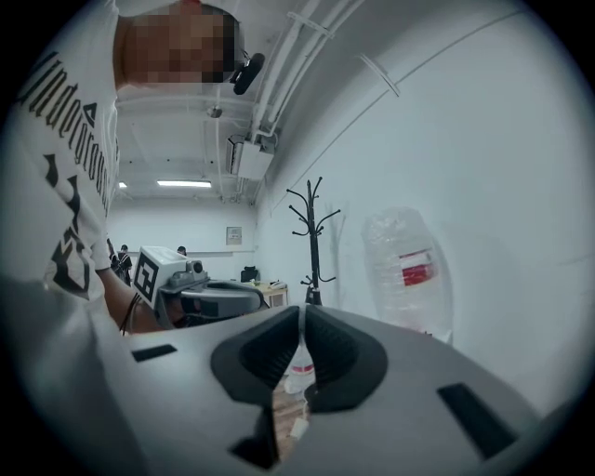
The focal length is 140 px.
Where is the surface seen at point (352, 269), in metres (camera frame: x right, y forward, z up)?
(0.347, 0.882, -0.221)

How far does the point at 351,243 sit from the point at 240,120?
7.843ft

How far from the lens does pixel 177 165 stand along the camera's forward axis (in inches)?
99.47

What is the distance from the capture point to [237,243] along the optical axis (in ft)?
13.29

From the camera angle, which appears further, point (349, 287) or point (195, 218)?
point (195, 218)

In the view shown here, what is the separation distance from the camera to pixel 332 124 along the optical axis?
1.02 meters

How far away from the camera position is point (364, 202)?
797 millimetres

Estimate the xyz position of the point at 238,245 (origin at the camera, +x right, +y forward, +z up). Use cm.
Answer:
(-187.9, 405.9, -31.0)

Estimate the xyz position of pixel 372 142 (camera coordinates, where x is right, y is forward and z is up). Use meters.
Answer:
(0.435, 0.704, 0.563)

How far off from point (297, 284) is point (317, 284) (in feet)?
2.60

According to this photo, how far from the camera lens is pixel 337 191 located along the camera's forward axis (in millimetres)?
1023

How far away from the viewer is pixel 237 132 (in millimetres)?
2010

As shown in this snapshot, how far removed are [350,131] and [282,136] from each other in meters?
1.75

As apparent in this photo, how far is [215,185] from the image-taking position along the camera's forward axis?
3.40 meters

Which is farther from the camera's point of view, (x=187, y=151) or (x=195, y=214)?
(x=195, y=214)

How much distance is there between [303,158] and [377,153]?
1013mm

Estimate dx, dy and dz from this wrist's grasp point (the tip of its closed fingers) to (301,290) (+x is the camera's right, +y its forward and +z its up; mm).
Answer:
(23, 1436, -574)

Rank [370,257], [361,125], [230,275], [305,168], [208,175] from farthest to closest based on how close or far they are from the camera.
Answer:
1. [230,275]
2. [208,175]
3. [305,168]
4. [361,125]
5. [370,257]

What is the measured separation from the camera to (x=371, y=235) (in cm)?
47.8

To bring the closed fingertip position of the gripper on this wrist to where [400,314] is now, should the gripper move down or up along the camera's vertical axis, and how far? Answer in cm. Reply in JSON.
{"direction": "down", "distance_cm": 20.6}

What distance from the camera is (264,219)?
3236 millimetres

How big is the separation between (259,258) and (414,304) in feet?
11.89

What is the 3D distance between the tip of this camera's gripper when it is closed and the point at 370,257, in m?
0.47

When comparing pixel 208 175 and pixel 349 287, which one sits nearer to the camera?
pixel 349 287

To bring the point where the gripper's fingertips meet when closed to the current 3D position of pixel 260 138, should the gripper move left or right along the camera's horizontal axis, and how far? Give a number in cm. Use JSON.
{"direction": "left", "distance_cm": 62.5}

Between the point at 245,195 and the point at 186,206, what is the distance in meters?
1.87

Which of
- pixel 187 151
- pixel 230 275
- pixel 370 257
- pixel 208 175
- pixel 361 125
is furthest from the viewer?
pixel 230 275
